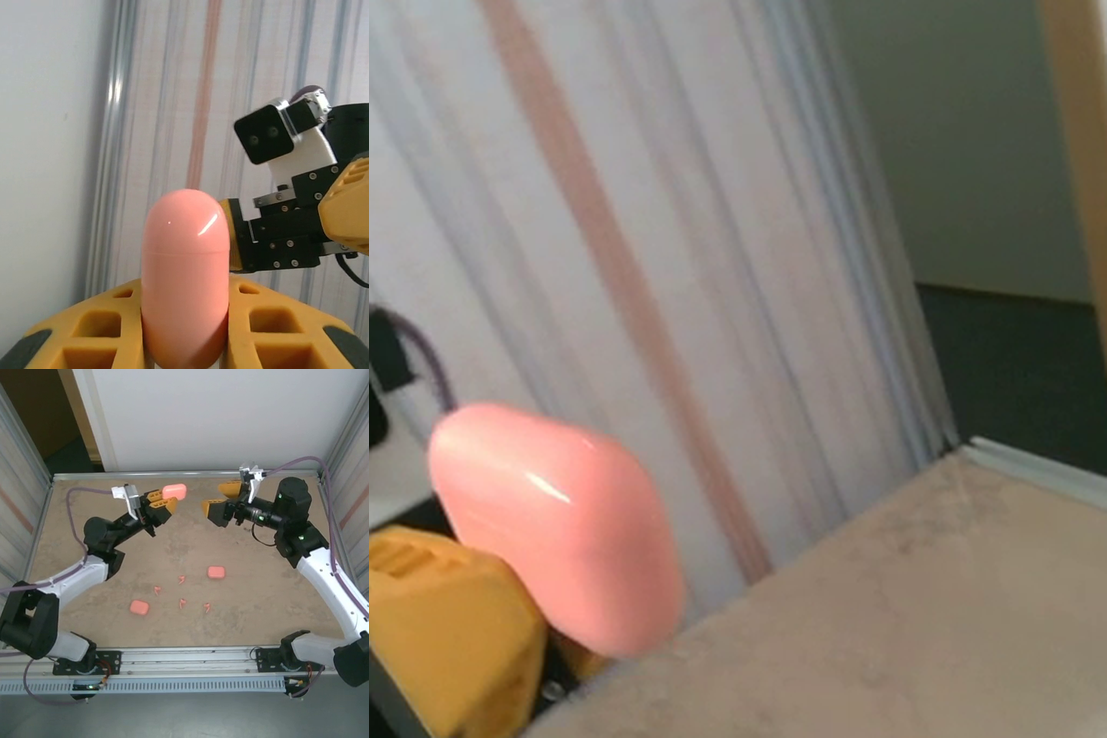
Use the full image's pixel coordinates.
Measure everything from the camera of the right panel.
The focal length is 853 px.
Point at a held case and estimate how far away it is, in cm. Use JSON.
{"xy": [559, 525], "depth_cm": 14.0}
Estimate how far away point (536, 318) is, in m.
0.745
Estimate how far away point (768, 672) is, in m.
0.725
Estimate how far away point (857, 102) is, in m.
0.790
